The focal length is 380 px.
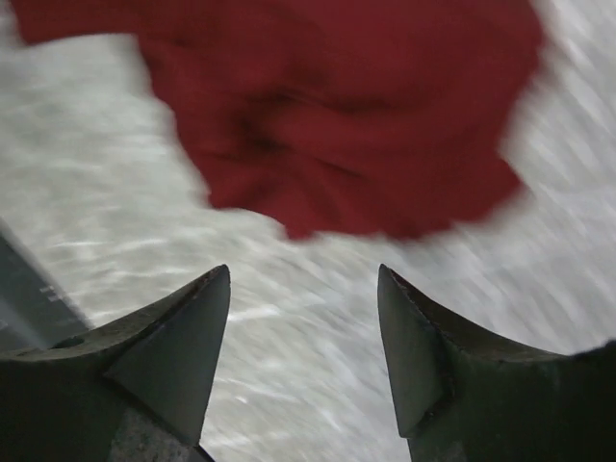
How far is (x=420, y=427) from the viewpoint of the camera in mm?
88

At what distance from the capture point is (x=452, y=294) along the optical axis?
298 mm

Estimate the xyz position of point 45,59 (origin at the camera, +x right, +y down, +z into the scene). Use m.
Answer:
(-0.212, -0.133, 0.294)

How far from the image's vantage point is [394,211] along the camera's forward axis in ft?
0.846

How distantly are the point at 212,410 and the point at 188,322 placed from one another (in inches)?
11.86

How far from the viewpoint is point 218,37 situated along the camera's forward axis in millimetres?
207

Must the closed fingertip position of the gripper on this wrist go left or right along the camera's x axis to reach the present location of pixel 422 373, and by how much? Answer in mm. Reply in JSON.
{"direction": "right", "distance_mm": 30}

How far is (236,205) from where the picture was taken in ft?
0.917

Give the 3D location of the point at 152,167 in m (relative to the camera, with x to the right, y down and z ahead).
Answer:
(-0.132, -0.049, 0.304)

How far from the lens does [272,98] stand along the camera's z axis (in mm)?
212

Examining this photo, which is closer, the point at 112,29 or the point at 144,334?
the point at 144,334

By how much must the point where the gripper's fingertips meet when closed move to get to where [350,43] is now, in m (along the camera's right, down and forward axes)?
(0.023, -0.112, 0.040)

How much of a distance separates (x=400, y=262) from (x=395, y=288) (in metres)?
0.182

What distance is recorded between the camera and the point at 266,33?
0.636 ft

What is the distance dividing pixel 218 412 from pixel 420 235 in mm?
253

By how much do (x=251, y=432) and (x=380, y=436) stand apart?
121 millimetres

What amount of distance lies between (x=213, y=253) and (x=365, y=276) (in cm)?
12.7

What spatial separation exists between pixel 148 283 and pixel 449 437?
31.2 centimetres

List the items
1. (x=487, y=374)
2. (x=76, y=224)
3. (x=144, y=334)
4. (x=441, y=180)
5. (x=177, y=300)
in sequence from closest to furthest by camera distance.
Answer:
(x=487, y=374)
(x=144, y=334)
(x=177, y=300)
(x=441, y=180)
(x=76, y=224)

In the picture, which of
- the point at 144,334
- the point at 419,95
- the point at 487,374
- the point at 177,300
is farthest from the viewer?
the point at 419,95

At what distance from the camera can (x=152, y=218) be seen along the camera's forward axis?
31.5 cm

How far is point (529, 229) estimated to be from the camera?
27.8 cm

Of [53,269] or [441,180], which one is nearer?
[441,180]

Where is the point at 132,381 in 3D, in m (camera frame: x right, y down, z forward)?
(-0.035, 0.029, 0.072)

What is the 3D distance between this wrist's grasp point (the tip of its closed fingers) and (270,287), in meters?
0.173

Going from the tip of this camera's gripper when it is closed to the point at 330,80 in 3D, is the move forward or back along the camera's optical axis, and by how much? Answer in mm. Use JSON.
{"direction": "forward", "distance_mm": 48}

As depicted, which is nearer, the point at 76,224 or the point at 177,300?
the point at 177,300
